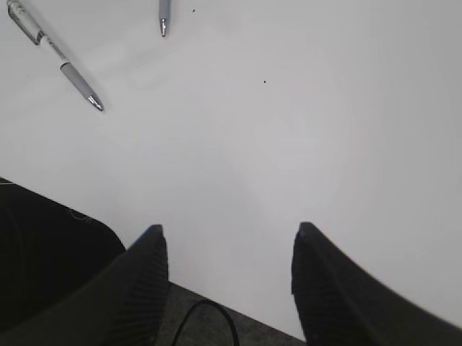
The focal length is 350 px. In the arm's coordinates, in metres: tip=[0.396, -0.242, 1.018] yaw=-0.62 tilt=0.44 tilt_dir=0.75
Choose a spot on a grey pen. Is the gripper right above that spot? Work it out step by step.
Grey pen: pixel (18, 14)
Spot straight below the gripper: (202, 186)
Offset right in the picture ~ -0.179 m
Offset up in the picture ~ 0.171 m
Picture right, in the arm's axes = (cos(yaw), sin(yaw)) = (cos(-0.62), sin(-0.62)) = (0.814, -0.581)
Picture up, in the arm's axes = (-sin(yaw), cos(yaw)) = (0.581, 0.814)
Move = offset right * picture right + offset up * picture up = -0.179 * (0.814, -0.581) + 0.171 * (0.581, 0.814) = (-0.046, 0.243) m
Target = tip + move = (0.396, -0.242) + (-0.046, 0.243) = (0.350, 0.001) m
Distance to move = sqrt((-0.046)**2 + 0.243**2) = 0.247 m
Lined up (within 0.02 m)? 0.247 >= 0.02, so no
